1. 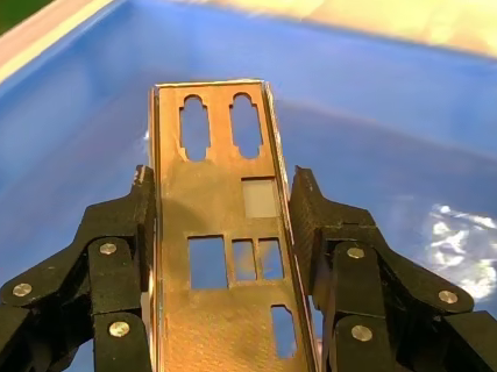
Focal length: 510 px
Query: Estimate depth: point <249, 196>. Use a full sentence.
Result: Point <249, 196> appears at a camera distance of 17.0 cm.
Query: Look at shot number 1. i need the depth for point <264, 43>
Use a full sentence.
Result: The distance from the camera to point <264, 43> is 43.0 cm.
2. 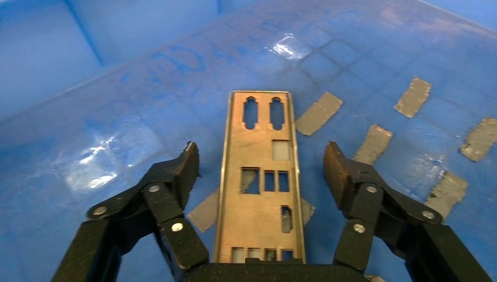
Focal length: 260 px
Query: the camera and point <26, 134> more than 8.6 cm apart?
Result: Yep.
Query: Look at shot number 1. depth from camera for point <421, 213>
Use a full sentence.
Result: Point <421, 213> lies at roughly 35.1 cm from the camera.
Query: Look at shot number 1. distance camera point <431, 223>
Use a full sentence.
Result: Point <431, 223> has a depth from the camera of 34.3 cm.
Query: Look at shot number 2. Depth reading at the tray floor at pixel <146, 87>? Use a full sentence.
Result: Along the camera's viewing axis, the tray floor at pixel <146, 87> is 23.6 cm out.
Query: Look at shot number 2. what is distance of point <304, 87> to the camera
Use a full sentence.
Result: Point <304, 87> is at a depth of 23.1 cm.
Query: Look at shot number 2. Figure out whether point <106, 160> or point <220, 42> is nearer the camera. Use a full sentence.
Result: Between point <220, 42> and point <106, 160>, the one closer to the camera is point <106, 160>.
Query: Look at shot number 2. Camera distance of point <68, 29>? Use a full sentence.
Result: Point <68, 29> appears at a camera distance of 23.7 cm.
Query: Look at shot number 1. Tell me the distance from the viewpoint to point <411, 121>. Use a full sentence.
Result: The distance between the lens and point <411, 121> is 39.6 cm.
